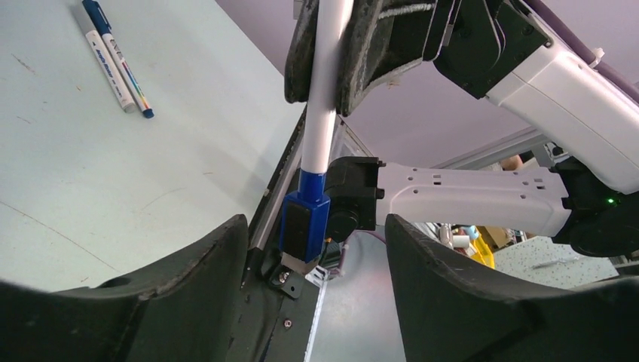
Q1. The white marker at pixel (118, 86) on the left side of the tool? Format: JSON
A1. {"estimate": true}

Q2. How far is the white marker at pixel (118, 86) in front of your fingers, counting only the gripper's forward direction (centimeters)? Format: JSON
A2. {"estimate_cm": 21.2}

